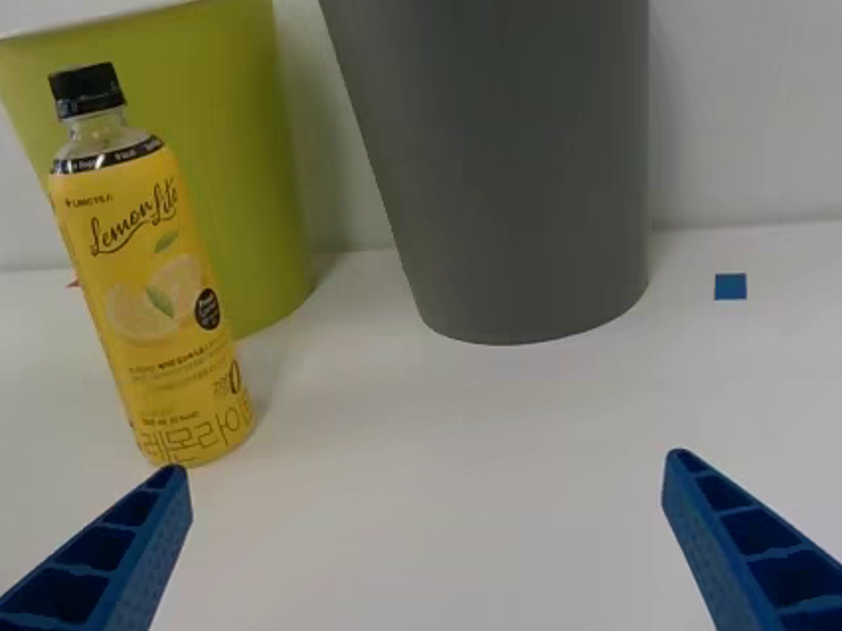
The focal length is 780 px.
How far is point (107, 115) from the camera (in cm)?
35.9
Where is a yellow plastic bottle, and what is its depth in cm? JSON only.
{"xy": [147, 273], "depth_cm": 36.7}
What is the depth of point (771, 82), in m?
0.54
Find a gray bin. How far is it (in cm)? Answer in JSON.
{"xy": [506, 131], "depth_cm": 41.6}
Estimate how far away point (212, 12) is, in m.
0.48
